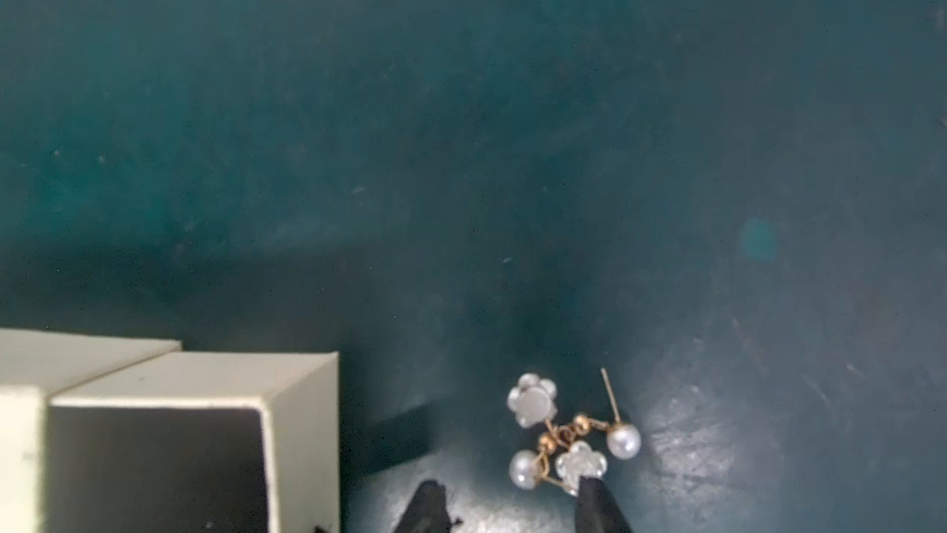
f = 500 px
**Question:** Pulling the pearl located at (622, 439) to centre it in the picture: is the trailing edge its right or left side?
(a) left
(b) right
**Answer:** (b) right

**Question:** If the hand sits mid-frame, which side of it, right or left, has more room to spare because of the small box located at (57, 504)?
(a) right
(b) left
**Answer:** (a) right

**Question:** Which half of the picture (left or right) would you mask so that the pearl located at (622, 439) disappears?
(a) right
(b) left
**Answer:** (a) right

**Question:** Would the centre of the photo get closer to the small box located at (57, 504) if the small box located at (57, 504) were nudged slightly rightward?
(a) yes
(b) no
**Answer:** (a) yes

